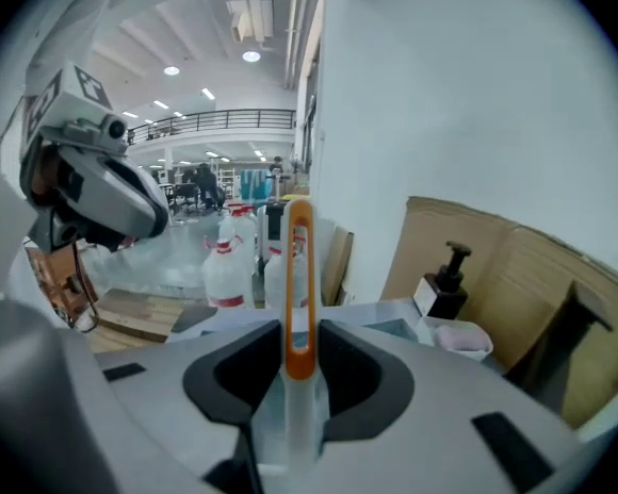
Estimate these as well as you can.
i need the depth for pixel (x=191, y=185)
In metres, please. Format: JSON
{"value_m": 3.124}

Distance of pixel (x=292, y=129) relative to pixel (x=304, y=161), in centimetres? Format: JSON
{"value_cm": 199.3}

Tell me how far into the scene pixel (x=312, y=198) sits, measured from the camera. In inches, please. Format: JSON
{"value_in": 75.3}

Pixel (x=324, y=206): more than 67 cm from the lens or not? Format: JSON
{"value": true}

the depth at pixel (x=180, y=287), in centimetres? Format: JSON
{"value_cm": 112.7}

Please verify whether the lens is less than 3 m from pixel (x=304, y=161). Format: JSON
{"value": false}

